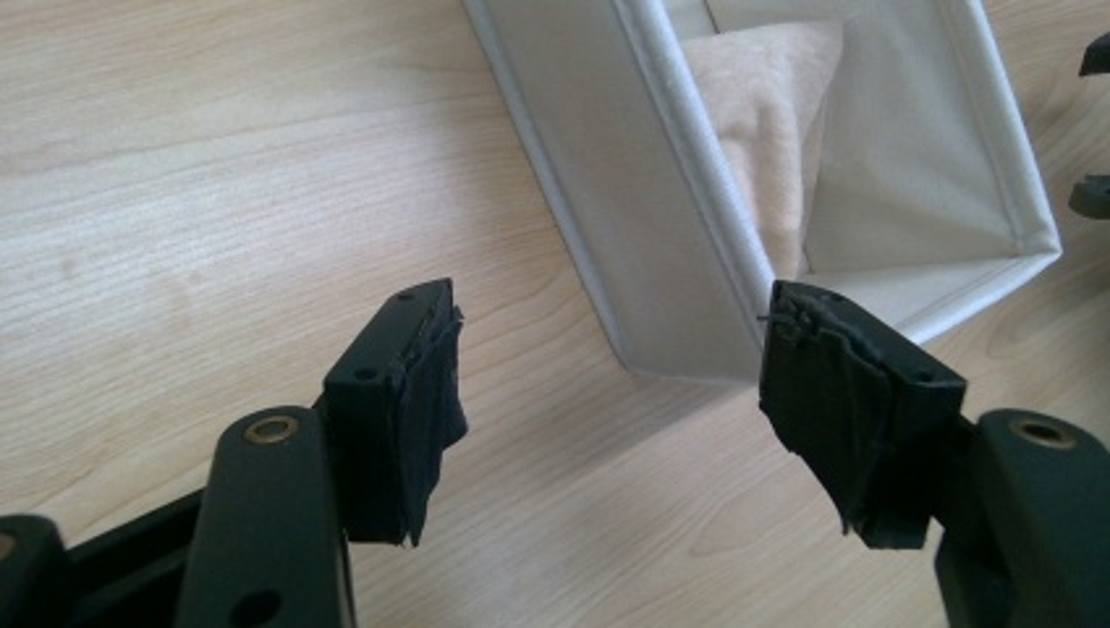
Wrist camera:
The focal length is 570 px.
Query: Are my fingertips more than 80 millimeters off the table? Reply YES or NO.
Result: YES
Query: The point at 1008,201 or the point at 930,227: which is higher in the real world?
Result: It's the point at 1008,201.
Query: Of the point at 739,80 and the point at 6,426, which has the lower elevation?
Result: It's the point at 6,426.
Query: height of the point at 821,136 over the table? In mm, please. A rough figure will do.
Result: It's 44 millimeters up.
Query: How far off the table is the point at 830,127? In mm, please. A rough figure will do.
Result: It's 48 millimeters up.
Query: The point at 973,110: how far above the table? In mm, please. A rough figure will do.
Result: Its height is 95 millimeters.
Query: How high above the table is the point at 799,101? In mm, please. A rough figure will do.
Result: It's 60 millimeters up.
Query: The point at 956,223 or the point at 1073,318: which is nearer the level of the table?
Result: It's the point at 1073,318.
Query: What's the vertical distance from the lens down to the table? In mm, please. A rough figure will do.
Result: The camera is at 209 millimeters.
